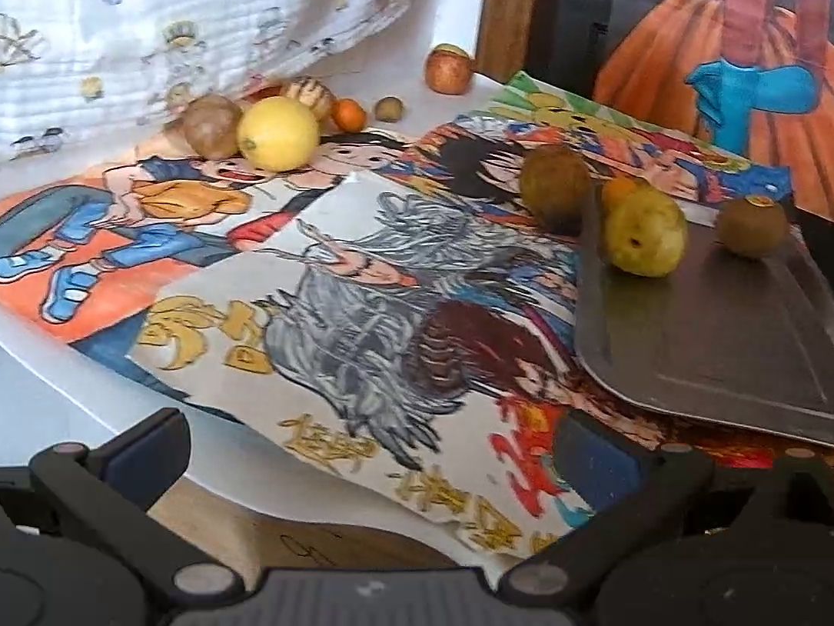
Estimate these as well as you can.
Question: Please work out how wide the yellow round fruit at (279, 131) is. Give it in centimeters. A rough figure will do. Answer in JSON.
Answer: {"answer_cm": 6}

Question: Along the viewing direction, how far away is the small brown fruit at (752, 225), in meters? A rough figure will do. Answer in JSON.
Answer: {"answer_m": 0.35}

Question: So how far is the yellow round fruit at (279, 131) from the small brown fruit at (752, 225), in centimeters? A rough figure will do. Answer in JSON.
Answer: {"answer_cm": 35}

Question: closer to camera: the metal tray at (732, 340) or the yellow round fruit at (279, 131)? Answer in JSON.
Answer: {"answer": "metal tray"}

